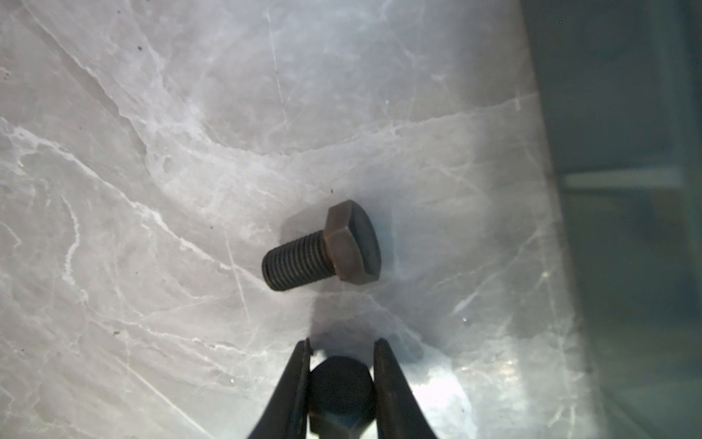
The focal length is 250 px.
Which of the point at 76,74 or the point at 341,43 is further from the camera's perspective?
the point at 76,74

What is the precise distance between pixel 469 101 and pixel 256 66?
0.080 m

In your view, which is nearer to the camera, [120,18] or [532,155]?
[532,155]

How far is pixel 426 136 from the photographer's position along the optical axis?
88 mm

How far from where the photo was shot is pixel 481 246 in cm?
8.8

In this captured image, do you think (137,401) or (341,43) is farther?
(137,401)

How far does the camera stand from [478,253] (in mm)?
89

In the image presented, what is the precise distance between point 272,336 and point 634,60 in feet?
0.502

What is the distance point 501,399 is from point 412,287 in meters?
0.051

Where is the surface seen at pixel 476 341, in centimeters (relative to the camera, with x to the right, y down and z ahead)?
(5.0, 4.5, 9.2)

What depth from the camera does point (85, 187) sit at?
4.56 inches

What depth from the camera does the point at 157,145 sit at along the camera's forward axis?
0.107m

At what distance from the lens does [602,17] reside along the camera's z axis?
0.074 metres

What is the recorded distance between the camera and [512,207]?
0.085 metres

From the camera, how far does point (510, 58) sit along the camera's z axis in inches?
3.19

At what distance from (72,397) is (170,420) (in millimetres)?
60

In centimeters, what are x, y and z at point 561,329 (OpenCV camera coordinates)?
(7.7, 3.8, 8.6)
